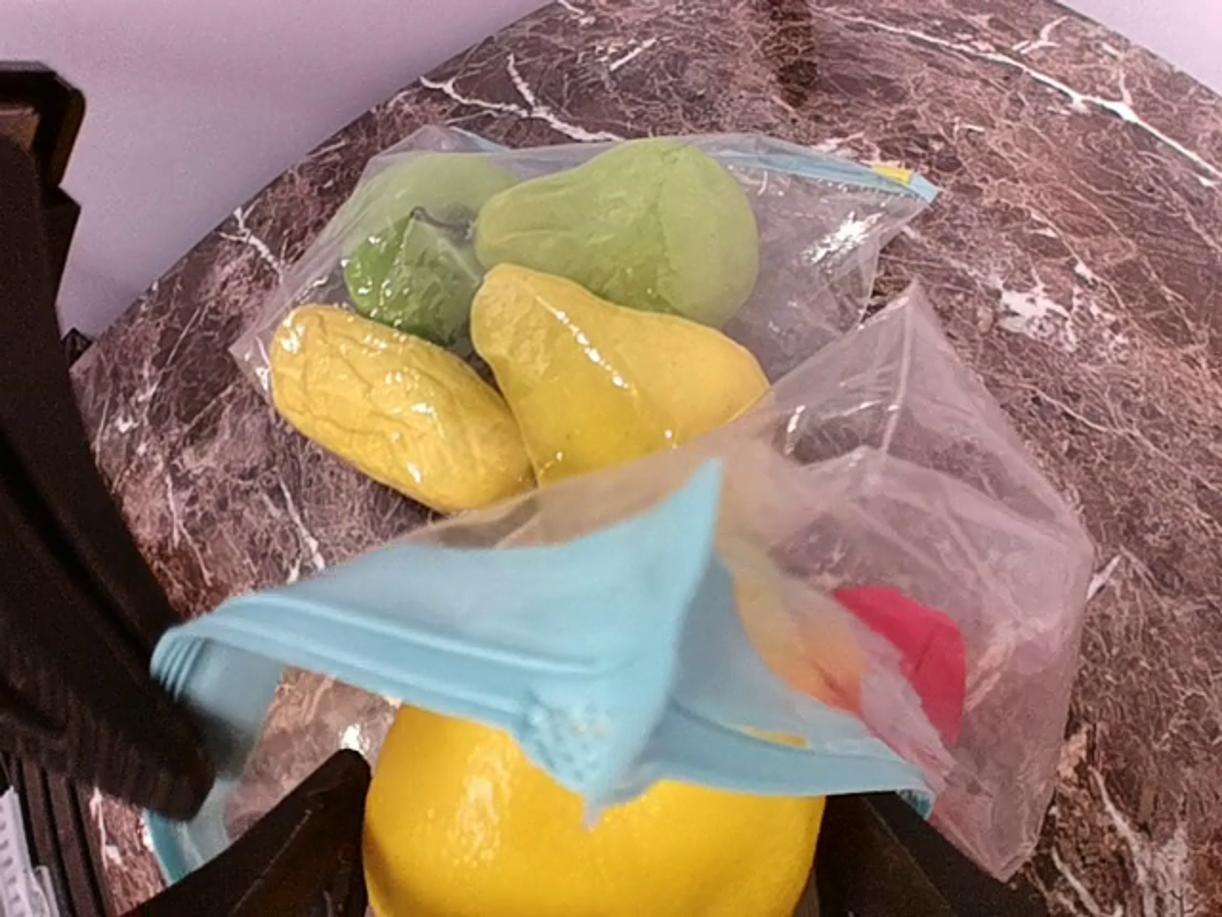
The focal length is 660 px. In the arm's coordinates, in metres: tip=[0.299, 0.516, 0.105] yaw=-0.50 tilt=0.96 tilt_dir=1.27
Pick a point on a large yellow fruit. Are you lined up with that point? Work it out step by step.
Large yellow fruit: at (592, 843)
Spot straight below the gripper: (595, 792)
Error right in the picture ≈ 0.009 m
Error up in the picture ≈ -0.006 m
Picture right, in the arm's axes = (cos(yaw), sin(yaw)) = (cos(-0.50), sin(-0.50)) = (0.878, -0.479)
Picture up, in the arm's axes = (-sin(yaw), cos(yaw)) = (0.479, 0.878)
Move = error right × picture right + error up × picture up = 0.009 × (0.878, -0.479) + (-0.006) × (0.479, 0.878) = (0.005, -0.010) m
Target = tip + move = (0.299, 0.516) + (0.005, -0.010) = (0.304, 0.506) m
Length of the move = √(0.005² + (-0.010)²) = 0.011 m
Lined up (within 0.02 m)? 0.011 < 0.02, so yes
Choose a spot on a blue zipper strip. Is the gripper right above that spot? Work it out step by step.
Blue zipper strip: at (516, 629)
Spot straight below the gripper: (595, 792)
Error right in the picture ≈ 0.006 m (as if seen from straight overhead; perspective puts the point's pixel left of the landing spot)
Error up in the picture ≈ 0.016 m
Picture right, in the arm's axes = (cos(yaw), sin(yaw)) = (cos(-0.50), sin(-0.50)) = (0.878, -0.479)
Picture up, in the arm's axes = (-sin(yaw), cos(yaw)) = (0.479, 0.878)
Move = error right × picture right + error up × picture up = 0.006 × (0.878, -0.479) + 0.016 × (0.479, 0.878) = (0.013, 0.011) m
Target = tip + move = (0.299, 0.516) + (0.013, 0.011) = (0.312, 0.527) m
Length of the move = √(0.013² + 0.011²) = 0.017 m
Lined up (within 0.02 m)? 0.017 < 0.02, so yes
